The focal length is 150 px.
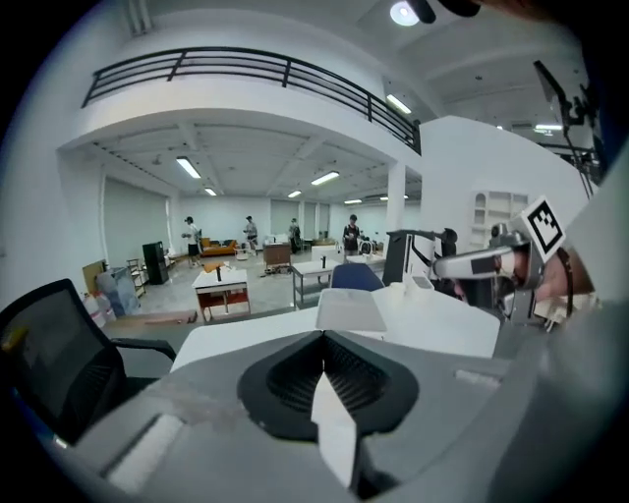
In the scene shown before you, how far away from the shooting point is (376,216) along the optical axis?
574.9 cm

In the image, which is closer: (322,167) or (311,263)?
(311,263)

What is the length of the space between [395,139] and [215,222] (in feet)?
19.53

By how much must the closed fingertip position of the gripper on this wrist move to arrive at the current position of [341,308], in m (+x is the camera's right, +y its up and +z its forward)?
(0.067, -0.121, 0.364)

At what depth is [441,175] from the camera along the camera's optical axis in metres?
2.17

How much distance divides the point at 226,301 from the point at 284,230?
14.946ft

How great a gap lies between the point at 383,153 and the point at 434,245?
1655mm

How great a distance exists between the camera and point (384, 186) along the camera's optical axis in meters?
4.29

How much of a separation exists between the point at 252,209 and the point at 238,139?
3.58m

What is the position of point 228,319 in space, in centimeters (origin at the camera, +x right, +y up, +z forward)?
(-116.3, -81.6, 165.2)

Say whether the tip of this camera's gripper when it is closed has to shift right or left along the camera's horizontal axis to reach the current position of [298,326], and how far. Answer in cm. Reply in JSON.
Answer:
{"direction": "left", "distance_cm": 8.0}

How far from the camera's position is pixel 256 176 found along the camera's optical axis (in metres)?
3.67

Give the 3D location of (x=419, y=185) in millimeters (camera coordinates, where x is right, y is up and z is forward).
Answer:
(2894, 2068, 3554)

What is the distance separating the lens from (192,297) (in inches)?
88.97

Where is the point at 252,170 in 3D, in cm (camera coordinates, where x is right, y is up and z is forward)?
(-170.0, 220.2, 327.6)

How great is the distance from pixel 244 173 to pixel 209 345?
4261mm

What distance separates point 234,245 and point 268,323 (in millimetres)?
5679

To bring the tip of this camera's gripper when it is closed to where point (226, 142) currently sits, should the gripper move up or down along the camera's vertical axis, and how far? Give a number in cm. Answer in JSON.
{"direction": "up", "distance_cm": 202.0}

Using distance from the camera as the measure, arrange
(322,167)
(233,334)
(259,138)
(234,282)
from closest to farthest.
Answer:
1. (233,334)
2. (234,282)
3. (259,138)
4. (322,167)

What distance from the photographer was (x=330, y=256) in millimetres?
4620

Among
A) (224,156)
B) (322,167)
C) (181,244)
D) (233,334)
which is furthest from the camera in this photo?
(181,244)

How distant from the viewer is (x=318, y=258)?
4.63 metres

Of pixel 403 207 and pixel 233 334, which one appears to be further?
pixel 403 207

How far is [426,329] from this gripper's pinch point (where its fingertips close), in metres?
0.56

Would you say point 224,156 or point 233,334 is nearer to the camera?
point 233,334

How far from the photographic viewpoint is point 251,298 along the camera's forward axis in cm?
248.1

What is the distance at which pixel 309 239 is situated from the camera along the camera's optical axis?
5.78 m
